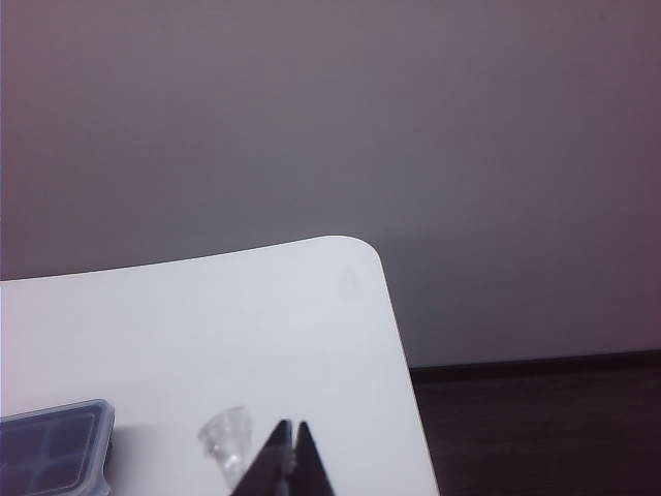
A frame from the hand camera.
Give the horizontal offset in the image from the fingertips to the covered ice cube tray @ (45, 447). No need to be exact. 7 inches left, roughly.
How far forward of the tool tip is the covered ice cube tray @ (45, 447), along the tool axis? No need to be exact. Roughly 5 inches ahead of the tips.
